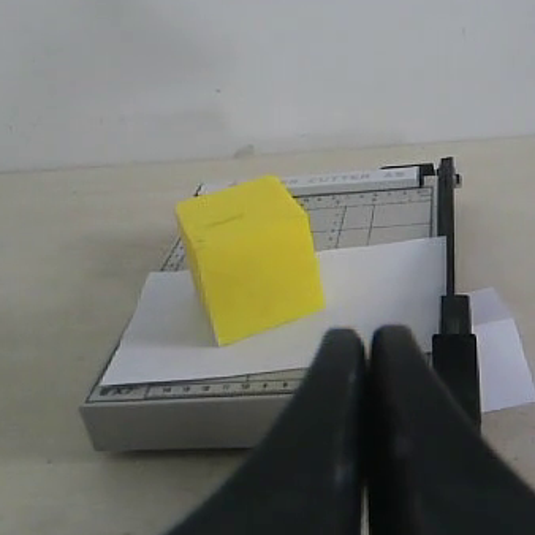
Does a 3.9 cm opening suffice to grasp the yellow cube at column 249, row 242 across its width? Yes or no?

No

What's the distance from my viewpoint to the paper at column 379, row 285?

44.4 cm

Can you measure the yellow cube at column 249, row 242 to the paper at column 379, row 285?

8.5 cm

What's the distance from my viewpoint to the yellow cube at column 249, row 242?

39.9 cm

